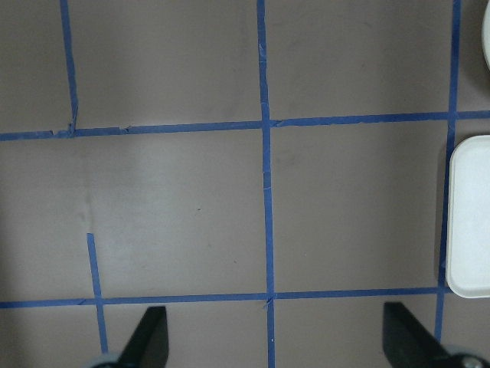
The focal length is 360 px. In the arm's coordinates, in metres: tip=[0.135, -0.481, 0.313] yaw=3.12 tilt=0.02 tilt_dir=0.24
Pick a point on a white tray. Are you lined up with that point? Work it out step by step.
White tray: pixel (468, 220)
Going straight down, the gripper lands at: (261, 199)
Error right in the image ≈ 0.279 m
Error up in the image ≈ -0.035 m
Image right, in the arm's axes = (cos(yaw), sin(yaw)) = (cos(3.12), sin(3.12)) = (-1.000, 0.022)
Image up, in the arm's axes = (-sin(yaw), cos(yaw)) = (-0.022, -1.000)
Move = error right × image right + error up × image up = 0.279 × (-1.000, 0.022) + (-0.035) × (-0.022, -1.000) = (-0.278, 0.041) m
New position = tip + move = (0.135, -0.481) + (-0.278, 0.041) = (-0.143, -0.440) m
Distance to move = √((-0.278)² + 0.041²) = 0.281 m
Lined up (within 0.02 m)? 0.281 ≥ 0.02, so no
